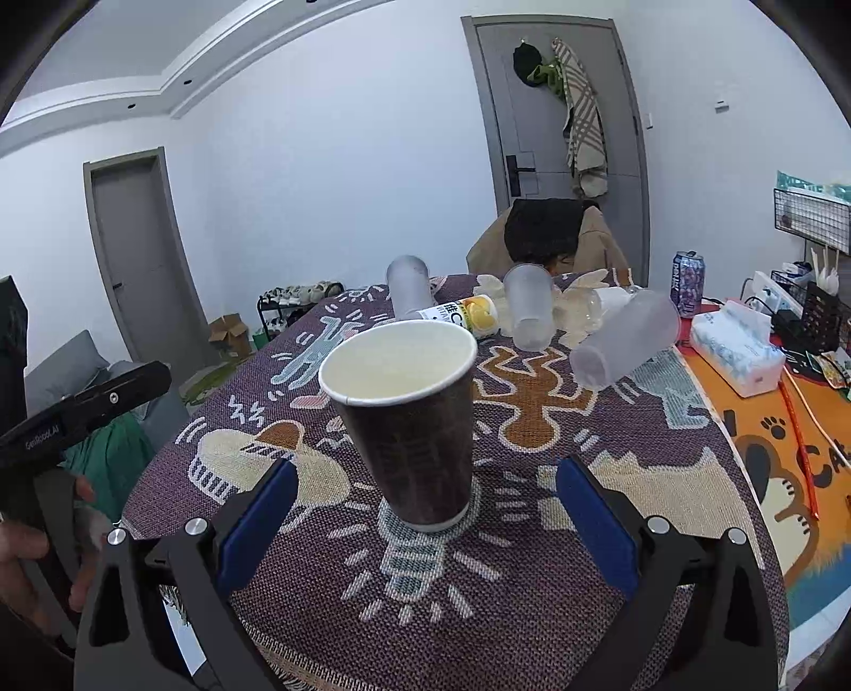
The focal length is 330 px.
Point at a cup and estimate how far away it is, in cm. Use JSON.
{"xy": [397, 382], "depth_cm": 20.6}
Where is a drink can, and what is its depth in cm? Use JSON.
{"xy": [690, 269], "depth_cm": 39.8}
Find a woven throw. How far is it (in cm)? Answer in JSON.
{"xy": [359, 600], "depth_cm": 17.4}
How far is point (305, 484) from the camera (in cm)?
27.6
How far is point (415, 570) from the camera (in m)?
0.193
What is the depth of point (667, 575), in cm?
4.5
